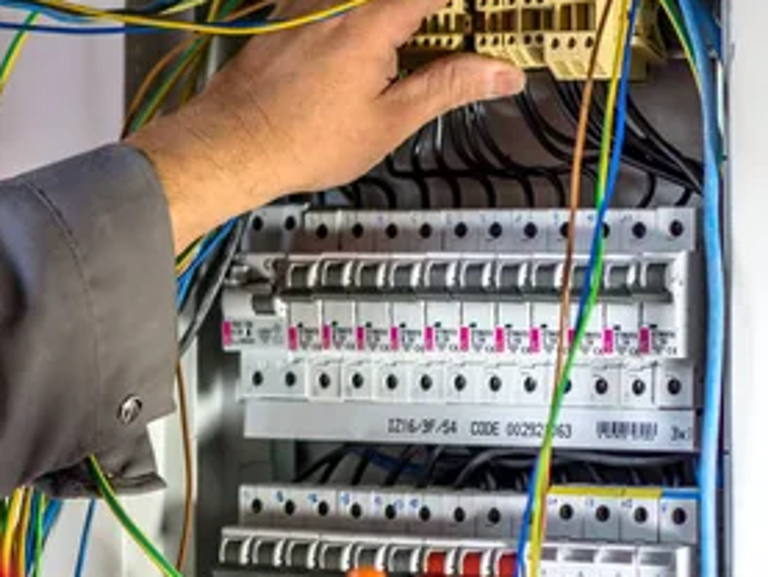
the yellow terminal block located at (547, 23) z distance from camera: 1.43 m
range to the gray sleeve located at (12, 325): 1.36 m
viewer distance to the blue wire located at (530, 500): 1.44 m
